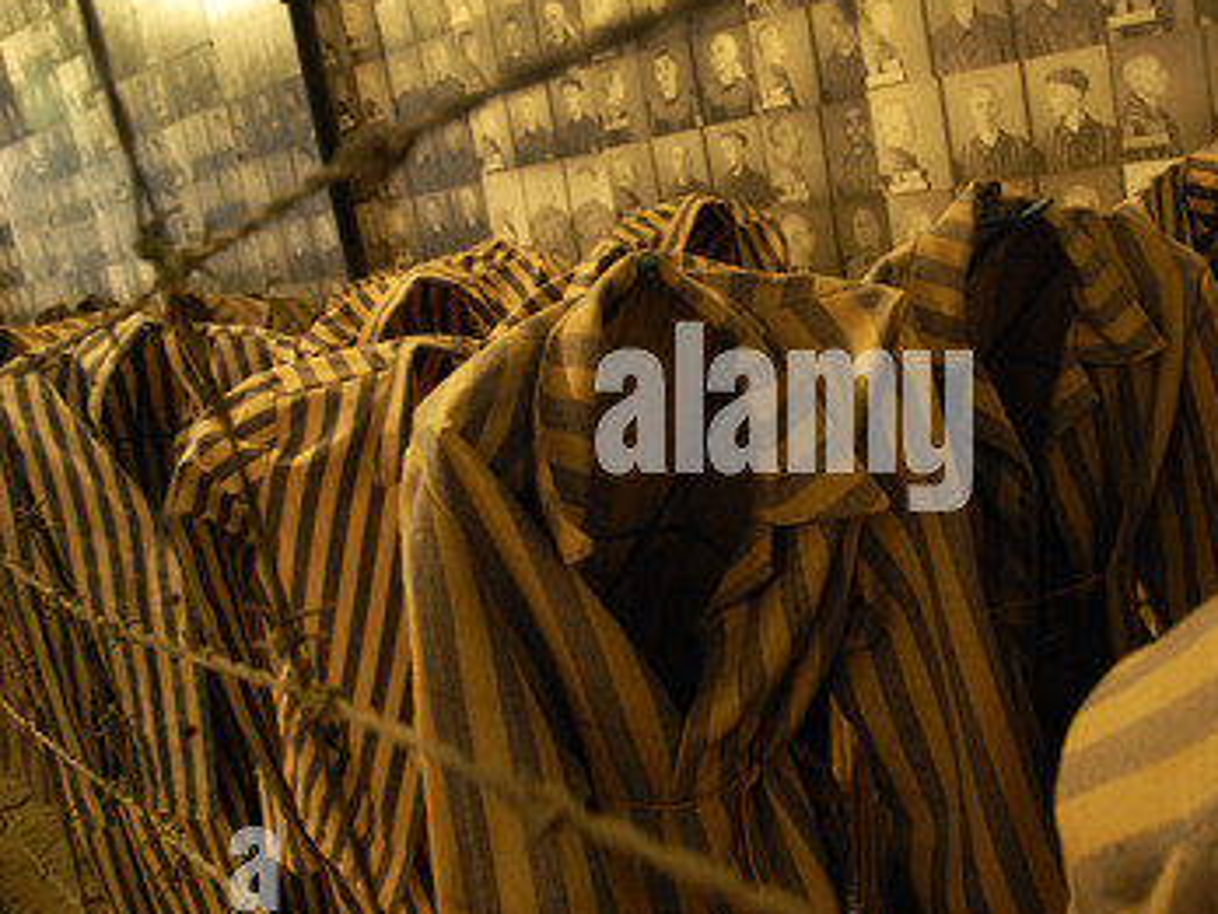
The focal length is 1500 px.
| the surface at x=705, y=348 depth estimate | 1.44 m |
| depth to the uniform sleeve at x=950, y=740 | 1.42 m |
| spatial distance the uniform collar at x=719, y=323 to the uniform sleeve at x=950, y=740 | 0.45 m |
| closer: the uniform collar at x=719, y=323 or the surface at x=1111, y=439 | The uniform collar at x=719, y=323 |
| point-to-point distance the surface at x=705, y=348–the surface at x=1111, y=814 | 0.77 m |
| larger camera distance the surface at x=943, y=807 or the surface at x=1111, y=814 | The surface at x=943, y=807 |
